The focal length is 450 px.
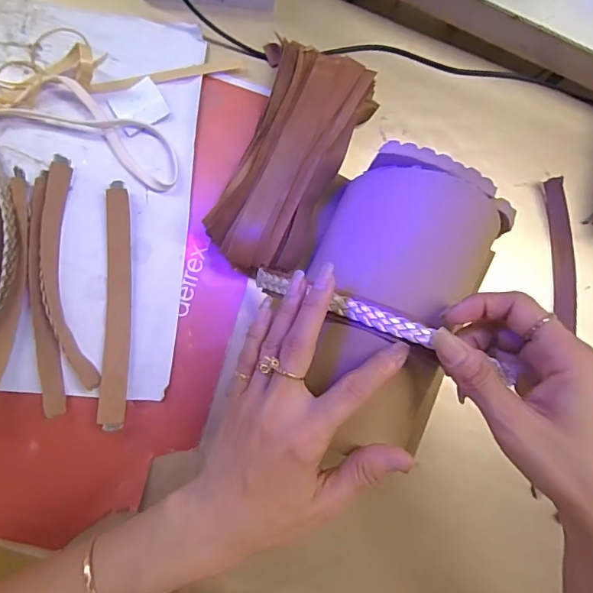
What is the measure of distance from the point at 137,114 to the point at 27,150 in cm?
9.4

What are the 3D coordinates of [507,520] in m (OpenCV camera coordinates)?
(0.174, 0.184, 0.388)

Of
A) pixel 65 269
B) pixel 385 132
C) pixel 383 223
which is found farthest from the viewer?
pixel 385 132

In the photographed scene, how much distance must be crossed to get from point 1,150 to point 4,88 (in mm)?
51

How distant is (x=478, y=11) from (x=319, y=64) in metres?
0.173

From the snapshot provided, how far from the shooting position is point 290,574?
0.381 metres

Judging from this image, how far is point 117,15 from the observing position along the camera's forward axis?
0.368 m

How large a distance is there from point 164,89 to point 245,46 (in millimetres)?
83

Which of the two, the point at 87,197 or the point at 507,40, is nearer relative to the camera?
the point at 87,197

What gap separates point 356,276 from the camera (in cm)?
33.0

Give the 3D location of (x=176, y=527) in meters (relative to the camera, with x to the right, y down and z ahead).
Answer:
(-0.067, 0.127, 0.253)

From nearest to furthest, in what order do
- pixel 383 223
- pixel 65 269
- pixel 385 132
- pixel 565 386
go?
pixel 565 386
pixel 383 223
pixel 65 269
pixel 385 132

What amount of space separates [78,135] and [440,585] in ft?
1.597

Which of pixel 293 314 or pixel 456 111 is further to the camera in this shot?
pixel 456 111

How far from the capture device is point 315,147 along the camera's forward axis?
1.128 feet

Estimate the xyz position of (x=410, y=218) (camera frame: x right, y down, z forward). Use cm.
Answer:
(7.8, -5.4, 31.0)

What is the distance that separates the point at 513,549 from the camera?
1.269 feet

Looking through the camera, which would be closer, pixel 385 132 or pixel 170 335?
pixel 170 335

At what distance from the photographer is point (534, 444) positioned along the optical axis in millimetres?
230

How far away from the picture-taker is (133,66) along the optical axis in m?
0.365

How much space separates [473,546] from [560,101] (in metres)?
0.415

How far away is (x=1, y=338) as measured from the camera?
13.24 inches

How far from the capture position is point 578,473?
22.4 centimetres
